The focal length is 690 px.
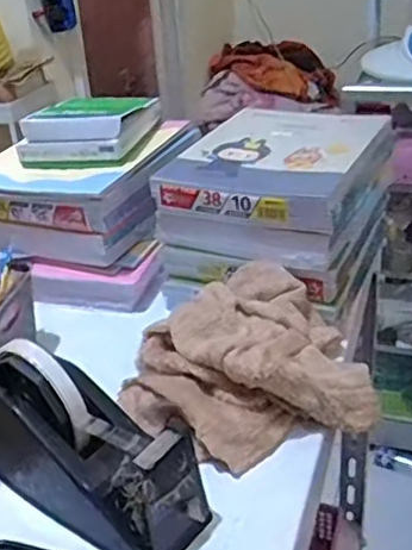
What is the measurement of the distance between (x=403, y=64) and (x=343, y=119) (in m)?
0.902

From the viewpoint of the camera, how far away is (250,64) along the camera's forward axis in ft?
7.551

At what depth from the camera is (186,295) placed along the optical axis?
0.637 metres

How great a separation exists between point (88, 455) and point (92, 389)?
4.3cm

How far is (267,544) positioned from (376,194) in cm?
36.0

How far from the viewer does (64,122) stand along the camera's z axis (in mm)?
645

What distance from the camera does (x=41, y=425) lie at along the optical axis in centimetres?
43.3

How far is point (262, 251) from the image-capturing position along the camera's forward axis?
0.581 m

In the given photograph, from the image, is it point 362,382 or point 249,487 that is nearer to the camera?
point 249,487

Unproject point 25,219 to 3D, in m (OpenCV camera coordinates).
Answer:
(-0.173, -0.053, 0.652)

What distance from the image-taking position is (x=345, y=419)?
50.3cm

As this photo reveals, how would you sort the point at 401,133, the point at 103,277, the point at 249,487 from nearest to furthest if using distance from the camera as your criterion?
1. the point at 249,487
2. the point at 103,277
3. the point at 401,133

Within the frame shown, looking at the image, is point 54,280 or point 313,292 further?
point 54,280

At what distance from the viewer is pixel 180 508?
420 millimetres

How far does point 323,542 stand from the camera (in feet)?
3.150

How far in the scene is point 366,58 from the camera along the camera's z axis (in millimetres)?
1540

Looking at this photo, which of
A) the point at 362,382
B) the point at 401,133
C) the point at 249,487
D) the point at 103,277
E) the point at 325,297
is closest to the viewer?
the point at 249,487

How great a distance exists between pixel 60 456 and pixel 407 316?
1.409m

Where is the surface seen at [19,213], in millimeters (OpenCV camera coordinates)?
(-178, -59, 651)

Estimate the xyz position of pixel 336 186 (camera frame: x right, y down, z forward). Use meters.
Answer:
(0.102, -0.070, 0.546)

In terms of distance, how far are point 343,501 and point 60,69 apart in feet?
3.889

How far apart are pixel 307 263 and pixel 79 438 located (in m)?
0.233

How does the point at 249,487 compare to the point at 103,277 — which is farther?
the point at 103,277
